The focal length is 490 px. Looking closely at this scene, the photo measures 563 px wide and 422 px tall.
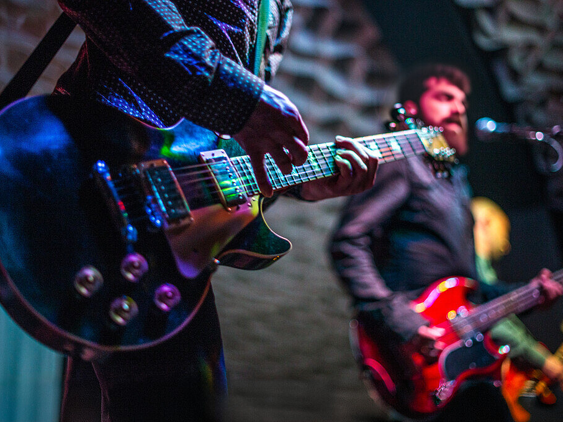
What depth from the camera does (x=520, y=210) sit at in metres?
3.22

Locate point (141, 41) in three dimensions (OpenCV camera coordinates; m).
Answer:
(-0.25, -0.30, 0.87)

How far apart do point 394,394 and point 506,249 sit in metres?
1.89

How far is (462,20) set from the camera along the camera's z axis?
3.02 meters

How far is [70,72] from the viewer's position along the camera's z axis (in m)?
1.07

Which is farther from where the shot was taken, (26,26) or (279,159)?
(26,26)

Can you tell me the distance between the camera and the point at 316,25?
3278 millimetres

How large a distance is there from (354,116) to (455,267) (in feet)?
5.98

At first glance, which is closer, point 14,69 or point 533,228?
point 14,69

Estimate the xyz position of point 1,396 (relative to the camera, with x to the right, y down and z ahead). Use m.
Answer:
(-0.82, 0.54, 1.46)

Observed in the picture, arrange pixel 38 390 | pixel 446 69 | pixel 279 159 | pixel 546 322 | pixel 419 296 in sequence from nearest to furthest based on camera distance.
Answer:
pixel 279 159 < pixel 38 390 < pixel 419 296 < pixel 446 69 < pixel 546 322

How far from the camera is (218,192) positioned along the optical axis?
97 cm

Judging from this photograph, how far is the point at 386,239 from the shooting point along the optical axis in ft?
6.46

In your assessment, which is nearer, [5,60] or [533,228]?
[5,60]

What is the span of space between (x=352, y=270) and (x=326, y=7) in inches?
83.8

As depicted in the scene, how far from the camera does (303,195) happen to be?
1235 mm

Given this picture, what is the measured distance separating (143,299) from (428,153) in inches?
41.7

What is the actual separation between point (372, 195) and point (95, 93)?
1185mm

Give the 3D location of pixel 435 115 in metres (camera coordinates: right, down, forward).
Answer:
(0.65, -0.41, 2.07)

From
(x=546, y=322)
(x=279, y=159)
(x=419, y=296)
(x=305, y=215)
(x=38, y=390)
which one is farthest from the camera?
(x=305, y=215)

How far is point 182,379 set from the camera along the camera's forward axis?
3.04ft

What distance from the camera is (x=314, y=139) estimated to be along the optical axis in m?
3.32

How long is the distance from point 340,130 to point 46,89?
7.66 feet
